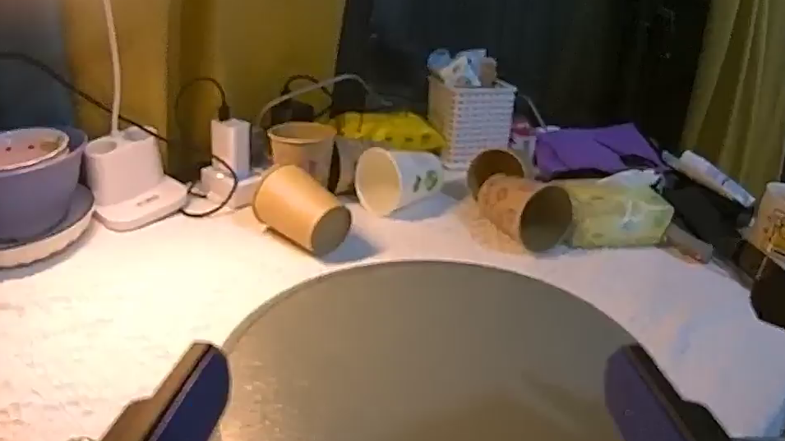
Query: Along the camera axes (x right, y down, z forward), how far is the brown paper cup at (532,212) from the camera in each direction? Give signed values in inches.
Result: (5.1, -0.2, 20.9)
